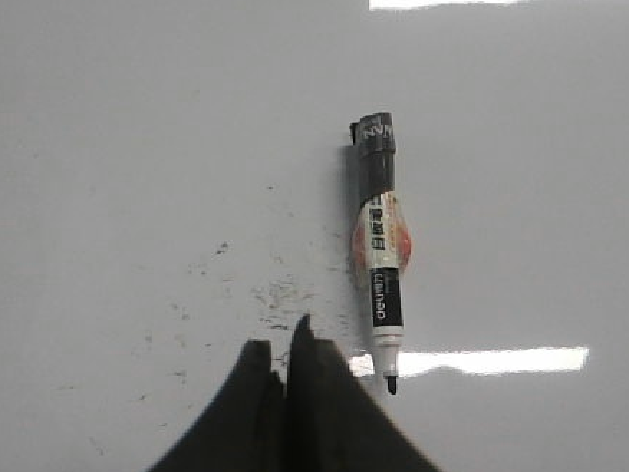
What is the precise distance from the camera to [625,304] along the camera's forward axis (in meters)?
0.36

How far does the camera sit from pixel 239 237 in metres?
0.36

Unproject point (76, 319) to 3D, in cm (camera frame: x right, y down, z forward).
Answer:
(-11.9, 4.2, 35.2)

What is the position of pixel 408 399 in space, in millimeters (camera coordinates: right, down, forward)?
(46, 80, 349)

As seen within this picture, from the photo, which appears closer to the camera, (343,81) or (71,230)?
(71,230)

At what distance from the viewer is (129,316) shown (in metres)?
0.35

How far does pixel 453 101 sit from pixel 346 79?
5.9 cm

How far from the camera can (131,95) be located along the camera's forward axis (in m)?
0.38

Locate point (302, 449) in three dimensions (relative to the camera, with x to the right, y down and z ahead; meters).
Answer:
(-0.002, 0.031, 0.103)

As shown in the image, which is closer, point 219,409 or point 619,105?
point 219,409

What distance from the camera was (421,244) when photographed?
1.207ft

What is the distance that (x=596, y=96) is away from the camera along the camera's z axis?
1.275 feet

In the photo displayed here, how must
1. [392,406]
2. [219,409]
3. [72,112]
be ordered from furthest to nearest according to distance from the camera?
[72,112]
[392,406]
[219,409]

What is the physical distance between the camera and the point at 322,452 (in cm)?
8.5

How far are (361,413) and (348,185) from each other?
28.4cm

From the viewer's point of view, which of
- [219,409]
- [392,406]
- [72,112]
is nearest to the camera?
[219,409]

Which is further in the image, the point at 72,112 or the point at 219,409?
the point at 72,112

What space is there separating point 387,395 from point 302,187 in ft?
0.38

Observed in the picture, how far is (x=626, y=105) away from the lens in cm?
38.8

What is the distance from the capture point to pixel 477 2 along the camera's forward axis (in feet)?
1.31

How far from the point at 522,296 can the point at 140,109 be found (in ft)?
0.73

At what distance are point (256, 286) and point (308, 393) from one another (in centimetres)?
25.5

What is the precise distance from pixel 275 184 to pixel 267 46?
80mm
